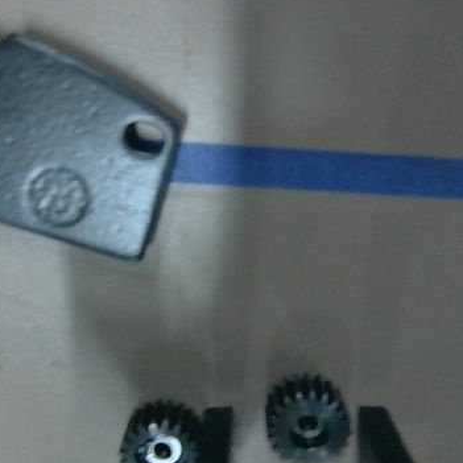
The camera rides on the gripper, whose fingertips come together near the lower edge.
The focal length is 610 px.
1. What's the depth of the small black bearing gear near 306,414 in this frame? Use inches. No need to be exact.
6 inches
